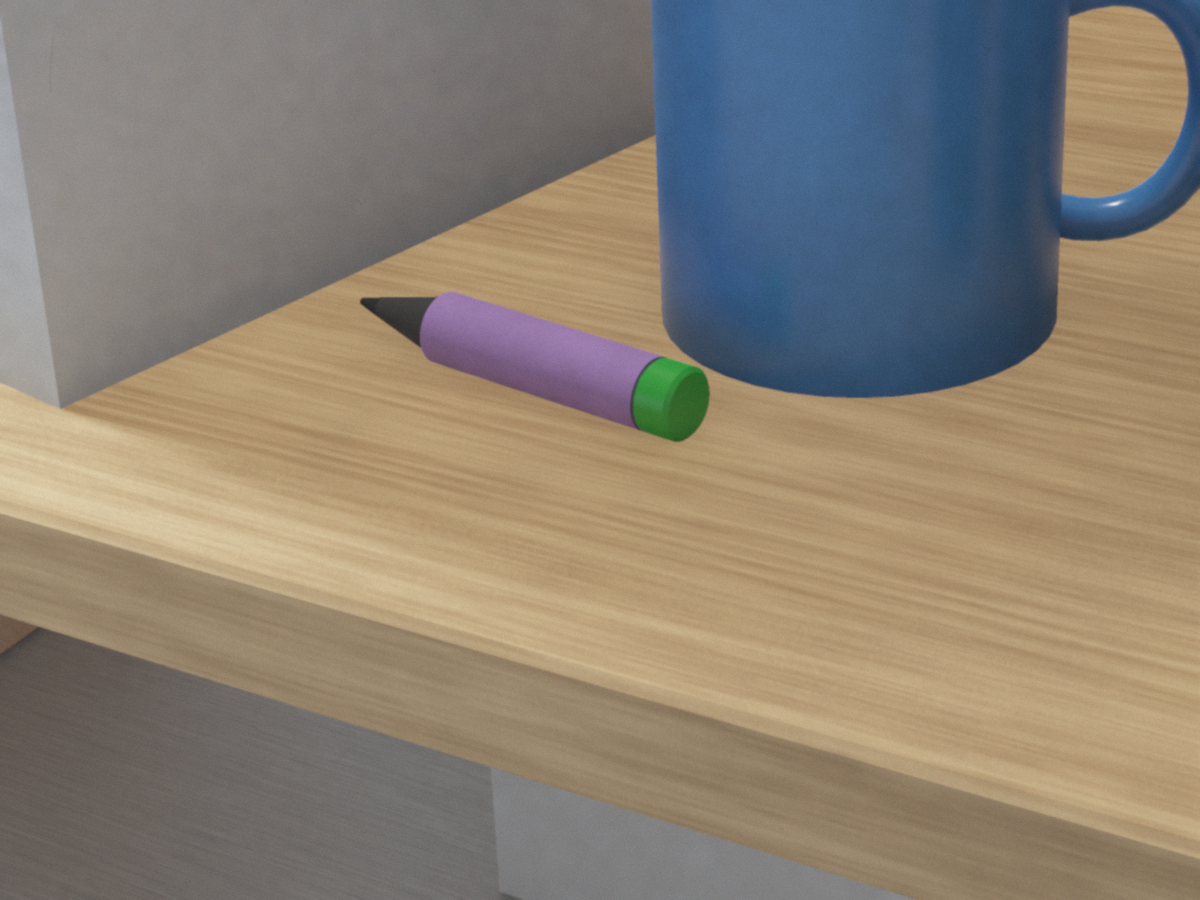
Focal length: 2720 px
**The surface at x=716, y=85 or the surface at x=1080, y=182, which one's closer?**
surface at x=716, y=85

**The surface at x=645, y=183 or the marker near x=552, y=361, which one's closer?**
marker near x=552, y=361

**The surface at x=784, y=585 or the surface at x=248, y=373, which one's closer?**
surface at x=784, y=585

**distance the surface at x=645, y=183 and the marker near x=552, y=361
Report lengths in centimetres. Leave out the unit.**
13.2

